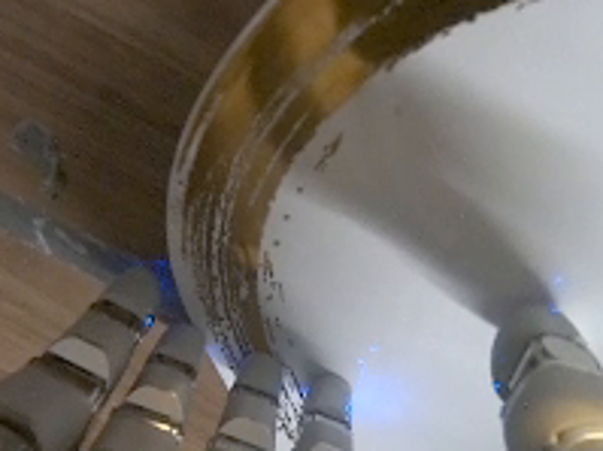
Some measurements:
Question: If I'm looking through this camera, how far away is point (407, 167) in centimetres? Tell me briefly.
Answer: Point (407, 167) lies at roughly 11.9 centimetres from the camera.

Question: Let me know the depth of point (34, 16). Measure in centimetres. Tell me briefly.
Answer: The image puts point (34, 16) at a depth of 13.8 centimetres.

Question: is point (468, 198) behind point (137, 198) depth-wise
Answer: no

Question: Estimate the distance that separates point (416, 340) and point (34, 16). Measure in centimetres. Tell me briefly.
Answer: Point (416, 340) and point (34, 16) are 9.9 centimetres apart.

